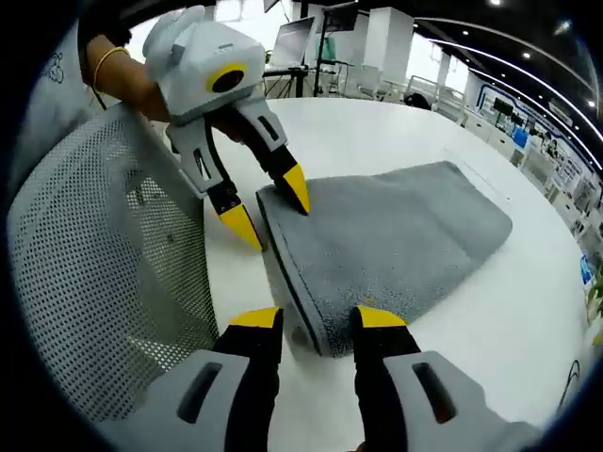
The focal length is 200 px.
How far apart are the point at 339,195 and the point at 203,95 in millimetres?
168

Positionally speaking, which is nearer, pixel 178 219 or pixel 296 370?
pixel 296 370

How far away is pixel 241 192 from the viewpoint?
239 millimetres

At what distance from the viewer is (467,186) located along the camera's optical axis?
267mm

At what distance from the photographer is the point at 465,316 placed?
5.36 inches

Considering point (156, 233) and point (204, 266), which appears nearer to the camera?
point (156, 233)

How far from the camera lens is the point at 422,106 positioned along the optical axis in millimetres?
2009

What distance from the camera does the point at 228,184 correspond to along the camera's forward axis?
0.153m

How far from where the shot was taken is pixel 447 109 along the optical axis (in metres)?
2.021

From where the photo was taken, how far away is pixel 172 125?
0.118 metres

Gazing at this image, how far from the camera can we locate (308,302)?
0.130 metres

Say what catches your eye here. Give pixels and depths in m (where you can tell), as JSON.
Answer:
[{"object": "white table", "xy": [528, 320]}, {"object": "grey towel", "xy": [395, 235], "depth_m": 0.185}]

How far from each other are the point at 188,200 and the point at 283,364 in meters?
0.200

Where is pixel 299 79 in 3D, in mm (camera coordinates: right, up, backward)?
(-61, 666, -775)

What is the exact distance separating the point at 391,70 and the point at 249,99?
15.468ft

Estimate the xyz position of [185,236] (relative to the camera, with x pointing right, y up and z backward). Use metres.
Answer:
(-0.128, -0.017, -0.173)

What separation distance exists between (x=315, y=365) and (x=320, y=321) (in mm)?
37

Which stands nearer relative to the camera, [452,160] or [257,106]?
[257,106]
